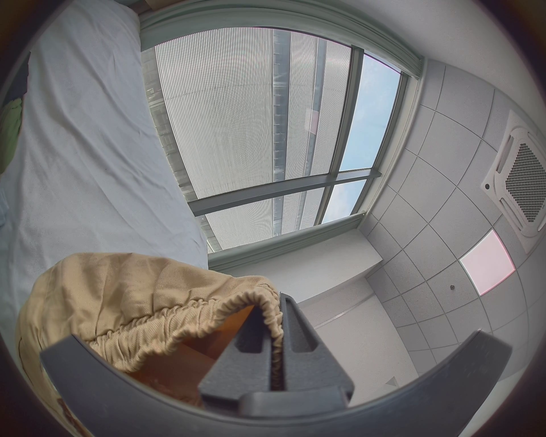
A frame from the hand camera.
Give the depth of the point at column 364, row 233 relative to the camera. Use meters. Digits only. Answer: 2.47
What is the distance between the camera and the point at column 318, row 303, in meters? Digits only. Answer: 2.34
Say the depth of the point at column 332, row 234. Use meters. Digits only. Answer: 2.41
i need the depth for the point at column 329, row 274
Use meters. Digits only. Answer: 2.05
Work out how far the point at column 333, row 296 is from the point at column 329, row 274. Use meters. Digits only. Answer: 0.74
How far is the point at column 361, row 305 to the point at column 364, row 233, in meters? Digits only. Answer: 1.38
